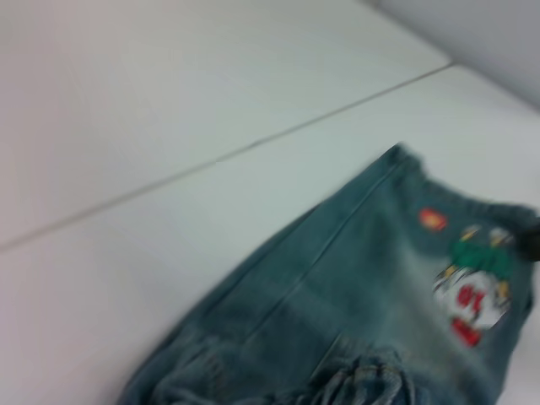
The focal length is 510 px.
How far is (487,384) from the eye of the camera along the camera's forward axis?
383mm

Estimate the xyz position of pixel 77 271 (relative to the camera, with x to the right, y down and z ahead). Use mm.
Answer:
(-133, 48, 370)

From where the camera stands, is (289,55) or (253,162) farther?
(289,55)

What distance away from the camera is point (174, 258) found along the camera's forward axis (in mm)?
399

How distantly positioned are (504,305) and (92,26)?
530mm

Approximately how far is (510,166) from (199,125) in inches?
15.01

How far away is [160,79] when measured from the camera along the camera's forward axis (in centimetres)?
56.9

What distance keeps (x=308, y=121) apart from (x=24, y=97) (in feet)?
0.964

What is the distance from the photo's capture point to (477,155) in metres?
0.629

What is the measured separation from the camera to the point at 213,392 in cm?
31.9

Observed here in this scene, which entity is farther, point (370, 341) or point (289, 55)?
point (289, 55)

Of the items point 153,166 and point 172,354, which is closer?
point 172,354

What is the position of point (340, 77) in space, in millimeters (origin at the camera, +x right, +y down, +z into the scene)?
(101, -169, 683)

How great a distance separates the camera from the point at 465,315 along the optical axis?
427 millimetres

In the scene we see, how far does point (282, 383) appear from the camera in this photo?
1.106 ft

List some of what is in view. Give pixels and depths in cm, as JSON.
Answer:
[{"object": "shorts", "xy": [355, 278], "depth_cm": 42.2}]

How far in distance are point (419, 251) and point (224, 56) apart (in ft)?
1.128

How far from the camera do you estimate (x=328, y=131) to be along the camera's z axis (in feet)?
1.917
